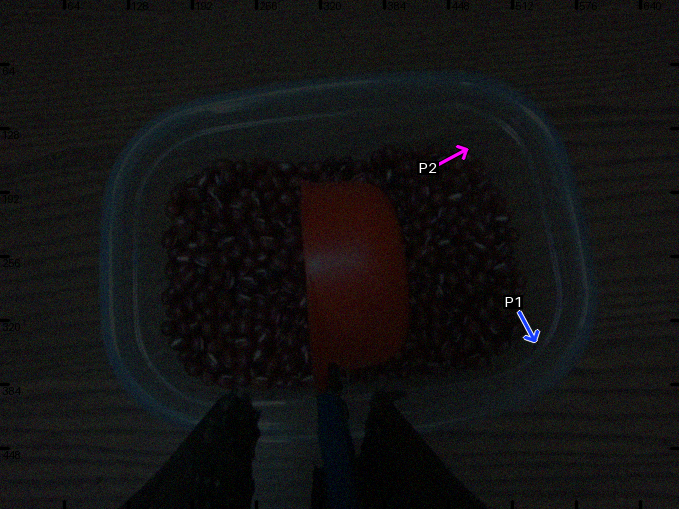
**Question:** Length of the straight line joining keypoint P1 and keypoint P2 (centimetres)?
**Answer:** About 7.8 centimeters.

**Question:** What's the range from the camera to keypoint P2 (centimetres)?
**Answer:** About 18.6 centimeters.

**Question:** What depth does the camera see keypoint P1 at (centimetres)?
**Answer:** About 15.7 centimeters.

